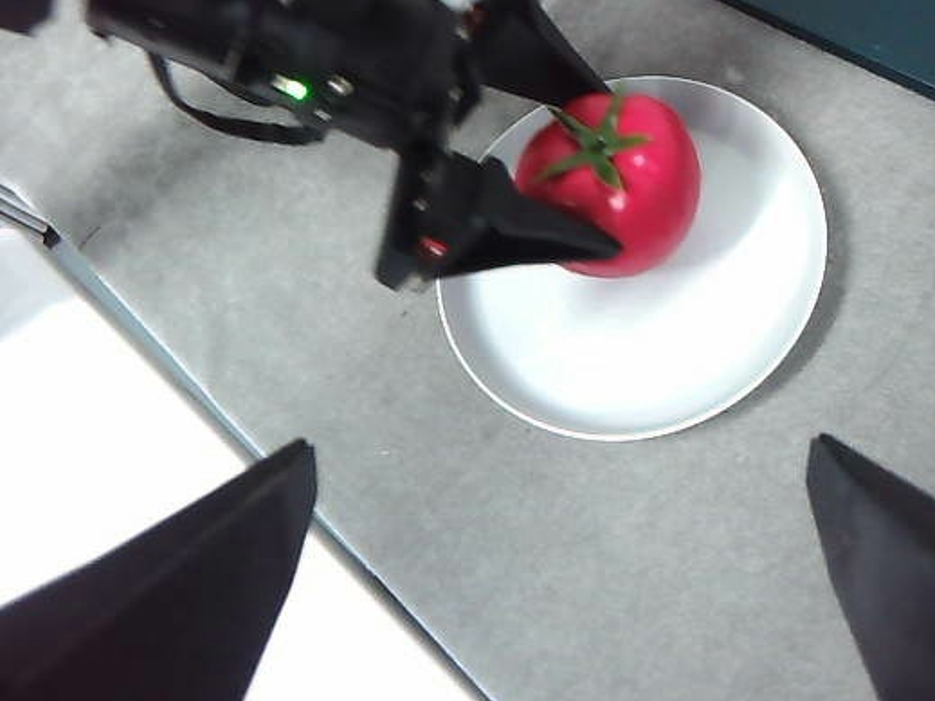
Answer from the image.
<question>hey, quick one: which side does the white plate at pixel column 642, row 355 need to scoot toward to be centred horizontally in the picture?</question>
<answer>left</answer>
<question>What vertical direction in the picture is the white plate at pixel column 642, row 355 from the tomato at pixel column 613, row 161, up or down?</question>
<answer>down</answer>
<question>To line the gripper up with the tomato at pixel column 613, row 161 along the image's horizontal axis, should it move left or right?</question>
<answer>right</answer>
